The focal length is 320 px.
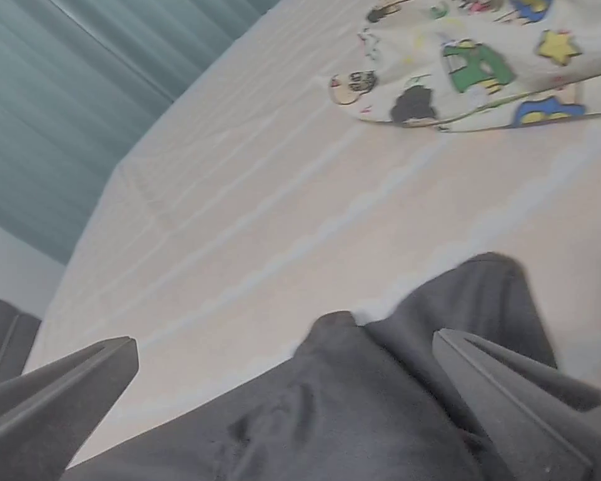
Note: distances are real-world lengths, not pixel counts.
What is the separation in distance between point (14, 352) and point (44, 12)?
6.354ft

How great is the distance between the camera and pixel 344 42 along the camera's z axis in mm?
378

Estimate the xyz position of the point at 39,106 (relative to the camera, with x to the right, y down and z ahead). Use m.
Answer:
(-1.402, -0.664, 1.308)

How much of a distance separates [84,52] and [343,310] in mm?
1700

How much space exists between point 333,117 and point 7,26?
1.795m

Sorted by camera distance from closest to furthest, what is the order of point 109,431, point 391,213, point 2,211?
point 391,213, point 109,431, point 2,211

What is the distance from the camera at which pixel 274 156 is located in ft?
1.150

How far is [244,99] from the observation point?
0.531m

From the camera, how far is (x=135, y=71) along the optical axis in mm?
1285

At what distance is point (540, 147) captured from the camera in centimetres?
15.6

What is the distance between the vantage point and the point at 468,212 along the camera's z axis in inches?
6.85

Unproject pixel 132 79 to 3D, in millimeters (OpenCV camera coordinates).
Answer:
(-816, -757, 1318)

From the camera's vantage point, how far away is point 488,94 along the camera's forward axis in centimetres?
18.0

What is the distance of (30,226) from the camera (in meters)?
1.855

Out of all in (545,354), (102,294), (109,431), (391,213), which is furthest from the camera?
(102,294)

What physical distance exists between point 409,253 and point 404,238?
0.037 ft

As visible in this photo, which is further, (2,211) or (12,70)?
(2,211)

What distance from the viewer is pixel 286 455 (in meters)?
0.168

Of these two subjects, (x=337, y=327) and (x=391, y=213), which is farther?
(x=391, y=213)

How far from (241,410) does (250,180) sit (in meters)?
0.240

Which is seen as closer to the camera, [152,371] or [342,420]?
[342,420]

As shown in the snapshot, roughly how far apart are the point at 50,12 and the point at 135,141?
79.7 cm

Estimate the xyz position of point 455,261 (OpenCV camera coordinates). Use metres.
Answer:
(0.083, 0.013, 0.168)
